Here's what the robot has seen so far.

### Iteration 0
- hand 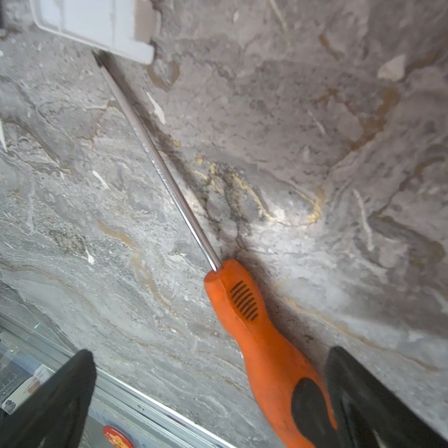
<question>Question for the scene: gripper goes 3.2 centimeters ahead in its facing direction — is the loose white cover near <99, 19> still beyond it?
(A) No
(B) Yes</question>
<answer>(B)</answer>

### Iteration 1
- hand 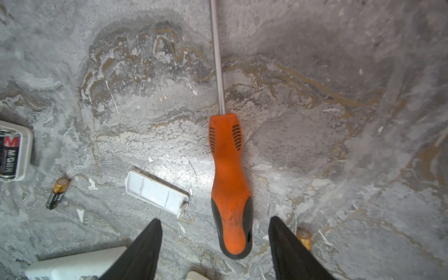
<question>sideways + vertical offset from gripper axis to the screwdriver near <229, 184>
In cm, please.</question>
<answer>Right: 1.2 centimeters and up: 1.4 centimeters</answer>
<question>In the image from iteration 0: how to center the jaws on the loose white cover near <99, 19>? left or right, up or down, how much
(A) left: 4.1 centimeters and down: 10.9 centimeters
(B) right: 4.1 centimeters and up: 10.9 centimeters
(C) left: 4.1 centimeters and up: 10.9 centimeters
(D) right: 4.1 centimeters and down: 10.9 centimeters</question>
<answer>(C)</answer>

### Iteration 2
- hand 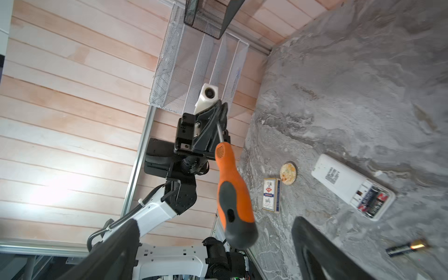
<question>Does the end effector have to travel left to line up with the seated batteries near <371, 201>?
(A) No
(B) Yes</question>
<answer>(A)</answer>
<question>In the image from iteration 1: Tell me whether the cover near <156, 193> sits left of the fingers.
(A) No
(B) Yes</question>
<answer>(B)</answer>
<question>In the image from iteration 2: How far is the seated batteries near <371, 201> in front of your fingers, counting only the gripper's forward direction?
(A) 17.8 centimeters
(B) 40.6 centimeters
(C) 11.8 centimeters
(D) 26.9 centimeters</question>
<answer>(C)</answer>
